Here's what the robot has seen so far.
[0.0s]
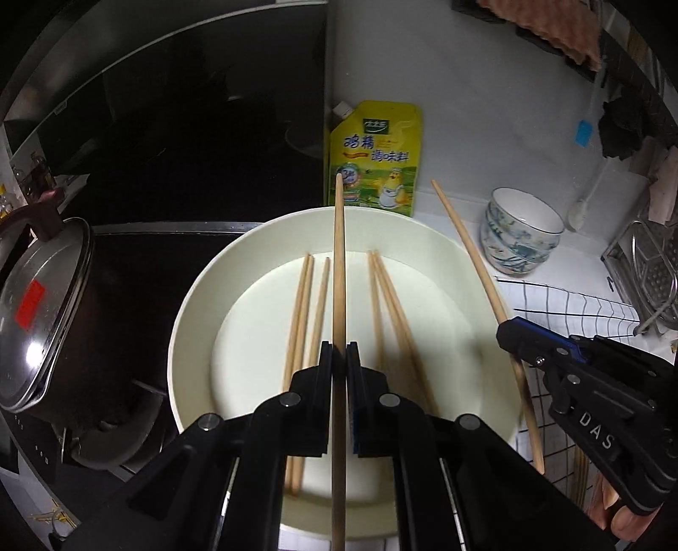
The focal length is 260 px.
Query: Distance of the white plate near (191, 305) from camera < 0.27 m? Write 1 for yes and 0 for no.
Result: 1
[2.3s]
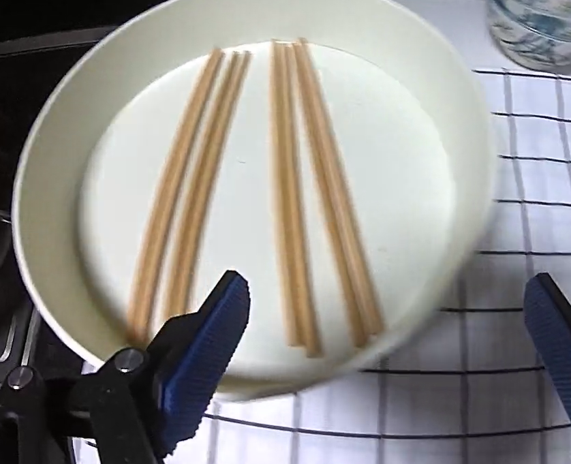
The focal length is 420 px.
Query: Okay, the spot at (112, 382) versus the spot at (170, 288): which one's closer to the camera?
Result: the spot at (112, 382)
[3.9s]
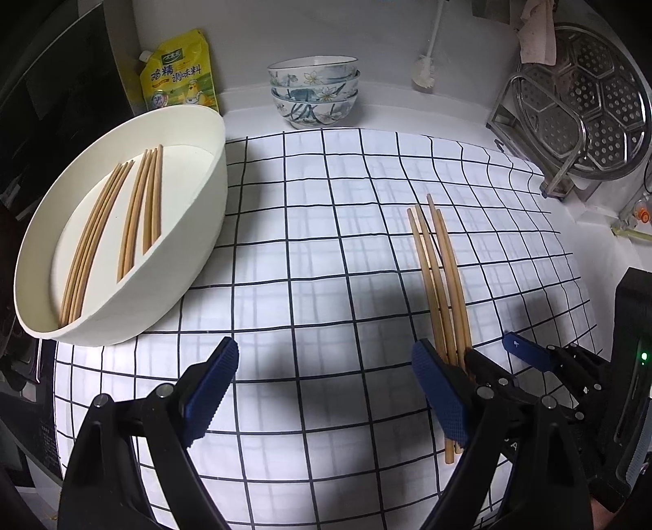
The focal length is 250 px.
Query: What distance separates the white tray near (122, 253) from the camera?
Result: 0.174 m
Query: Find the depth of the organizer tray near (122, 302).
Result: 0.112 m
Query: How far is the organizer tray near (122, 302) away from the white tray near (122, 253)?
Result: 0.098 m
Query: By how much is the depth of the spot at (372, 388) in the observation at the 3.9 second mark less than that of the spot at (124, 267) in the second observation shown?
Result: 0.089 m
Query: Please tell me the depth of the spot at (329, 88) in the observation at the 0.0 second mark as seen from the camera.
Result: 0.232 m
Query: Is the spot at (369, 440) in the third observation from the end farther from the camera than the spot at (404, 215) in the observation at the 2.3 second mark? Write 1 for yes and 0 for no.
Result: 0
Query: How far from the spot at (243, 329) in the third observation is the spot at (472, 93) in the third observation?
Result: 0.566 m
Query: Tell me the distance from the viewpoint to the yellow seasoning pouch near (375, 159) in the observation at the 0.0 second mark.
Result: 0.325 m
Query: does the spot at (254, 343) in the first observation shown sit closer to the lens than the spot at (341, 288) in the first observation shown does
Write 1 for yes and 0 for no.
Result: 0
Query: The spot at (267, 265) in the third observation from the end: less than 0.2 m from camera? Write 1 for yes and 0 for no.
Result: 0
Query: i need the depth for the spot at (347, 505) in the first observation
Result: 0.147 m
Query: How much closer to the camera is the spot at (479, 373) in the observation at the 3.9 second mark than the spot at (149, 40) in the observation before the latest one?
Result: 0.151 m
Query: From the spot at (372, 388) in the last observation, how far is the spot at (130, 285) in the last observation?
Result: 0.173 m
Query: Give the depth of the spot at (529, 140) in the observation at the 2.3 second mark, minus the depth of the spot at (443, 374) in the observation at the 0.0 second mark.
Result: 0.055 m
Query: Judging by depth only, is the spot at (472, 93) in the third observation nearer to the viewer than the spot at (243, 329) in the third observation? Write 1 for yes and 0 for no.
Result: 0
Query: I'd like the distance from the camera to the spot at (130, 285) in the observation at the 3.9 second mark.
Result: 0.111 m
